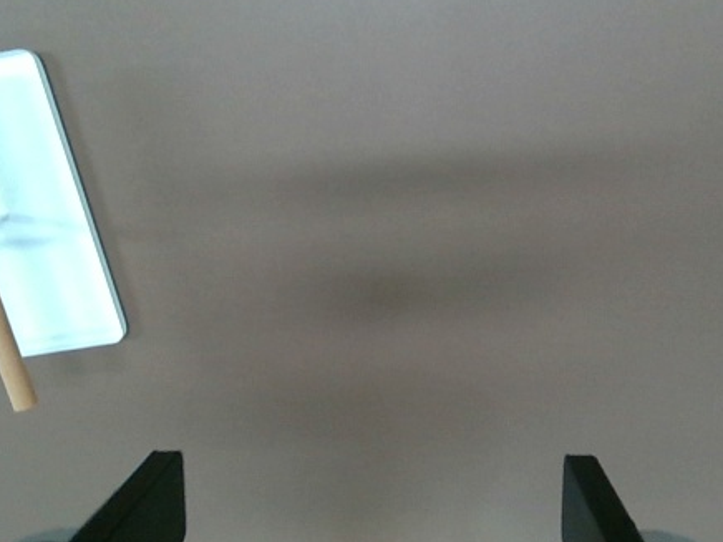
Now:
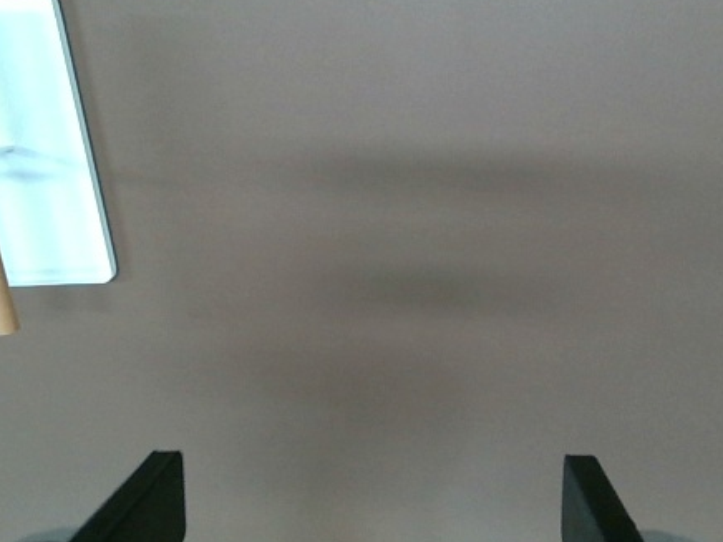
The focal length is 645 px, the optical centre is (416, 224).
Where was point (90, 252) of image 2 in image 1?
[98, 313]
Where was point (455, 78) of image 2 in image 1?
[452, 99]
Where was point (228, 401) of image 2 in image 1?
[254, 447]
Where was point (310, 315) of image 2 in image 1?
[330, 351]
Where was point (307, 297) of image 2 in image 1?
[325, 333]
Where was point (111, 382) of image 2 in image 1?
[132, 441]
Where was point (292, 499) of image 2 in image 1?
[329, 539]
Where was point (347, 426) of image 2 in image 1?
[378, 458]
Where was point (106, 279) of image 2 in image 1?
[118, 338]
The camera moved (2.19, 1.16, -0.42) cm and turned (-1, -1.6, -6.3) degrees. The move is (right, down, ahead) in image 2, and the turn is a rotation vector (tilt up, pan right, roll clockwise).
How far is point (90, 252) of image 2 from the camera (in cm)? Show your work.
In image 1: (98, 313)
Lens distortion: small
With the camera's turn undone = (98, 313) rotated by (1, 1.6, 6.3) degrees = (114, 267)
Shift in x = 114 - 90 = 24 px
Pixels from centre = 114 - 416 = -302 px
Depth = (focal length * move right - pixels from centre * move ahead) / shift = (645 * 2.19 - (-302) * (-0.42)) / 24 = (1412.55 - 126.84) / 24 = 1285.71 / 24 = 53.6 cm
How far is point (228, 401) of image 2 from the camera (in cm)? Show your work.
In image 1: (254, 447)
Lens distortion: small
With the camera's turn undone = (254, 447) rotated by (1, 1.6, 6.3) degrees = (251, 415)
Shift in x = 251 - 228 = 23 px
Pixels from centre = 251 - 416 = -165 px
Depth = (focal length * move right - pixels from centre * move ahead) / shift = (645 * 2.19 - (-165) * (-0.42)) / 23 = (1412.55 - 69.3) / 23 = 1343.25 / 23 = 58.4 cm
